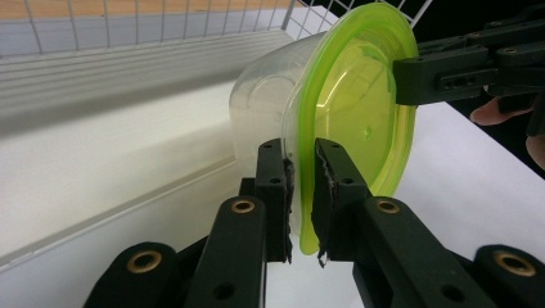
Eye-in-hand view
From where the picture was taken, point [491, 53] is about 142 mm away.
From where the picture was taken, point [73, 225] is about 158 mm away.
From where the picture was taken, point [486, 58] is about 132 mm away.
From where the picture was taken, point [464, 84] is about 134 mm away.
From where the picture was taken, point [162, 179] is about 193 mm away.
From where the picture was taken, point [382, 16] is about 113 mm away.
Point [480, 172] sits 356 mm from the camera.
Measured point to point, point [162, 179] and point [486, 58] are 198 mm apart.
